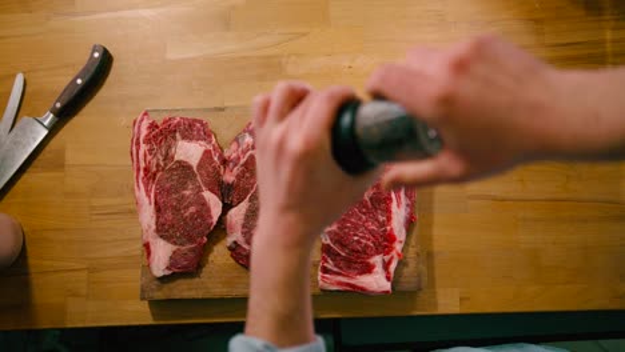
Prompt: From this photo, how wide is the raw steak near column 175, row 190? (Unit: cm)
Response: about 11.3 centimeters

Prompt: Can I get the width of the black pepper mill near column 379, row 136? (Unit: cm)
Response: about 4.4 centimeters

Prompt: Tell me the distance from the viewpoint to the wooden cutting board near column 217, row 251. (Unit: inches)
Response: about 34.6 inches

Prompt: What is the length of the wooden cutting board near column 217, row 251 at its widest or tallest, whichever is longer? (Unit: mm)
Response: about 371 millimeters

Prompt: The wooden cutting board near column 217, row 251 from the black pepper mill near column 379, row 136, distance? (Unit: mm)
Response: about 467 millimeters

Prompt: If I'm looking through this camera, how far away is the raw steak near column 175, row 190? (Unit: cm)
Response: about 88.8 centimeters

